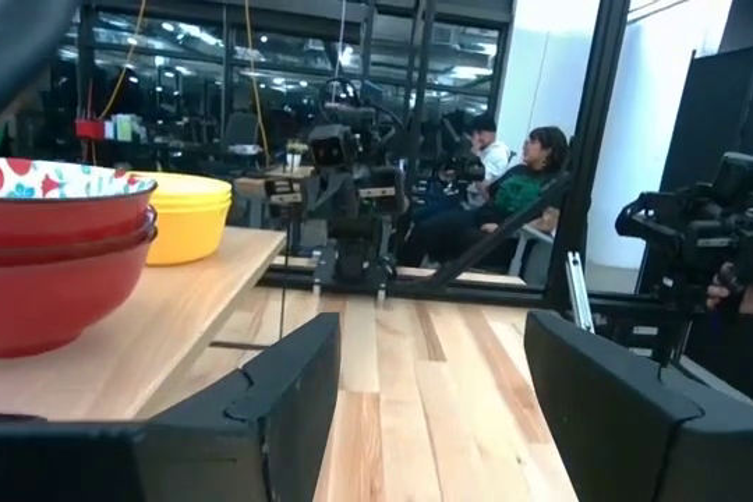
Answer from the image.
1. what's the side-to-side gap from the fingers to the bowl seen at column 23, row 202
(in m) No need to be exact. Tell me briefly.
Roughly 0.15m left.
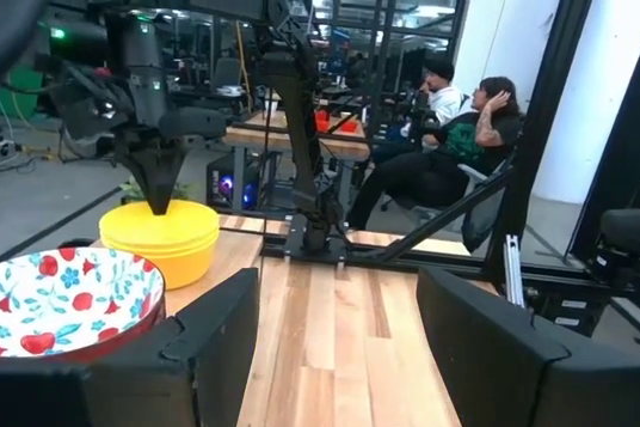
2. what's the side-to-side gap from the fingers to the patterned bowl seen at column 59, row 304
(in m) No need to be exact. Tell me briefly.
Roughly 0.19m left.
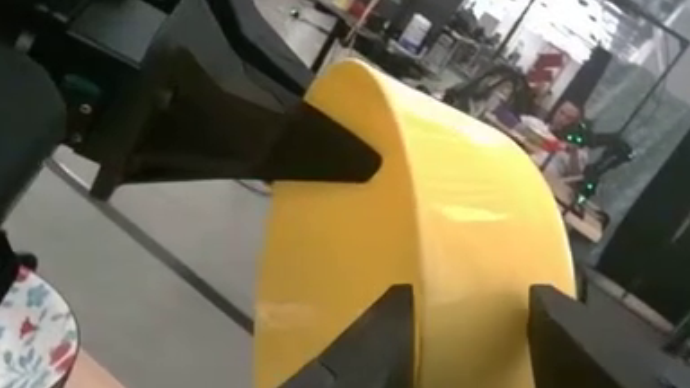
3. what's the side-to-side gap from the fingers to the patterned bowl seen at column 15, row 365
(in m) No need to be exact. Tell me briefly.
Roughly 0.23m left.
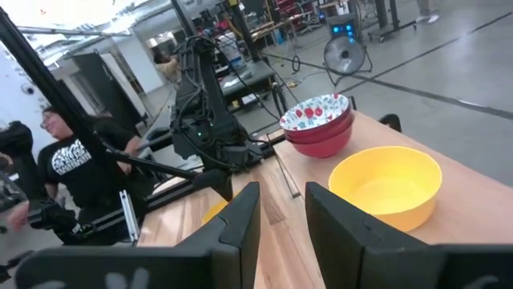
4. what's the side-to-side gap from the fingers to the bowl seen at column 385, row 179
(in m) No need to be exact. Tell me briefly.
Roughly 0.16m right.
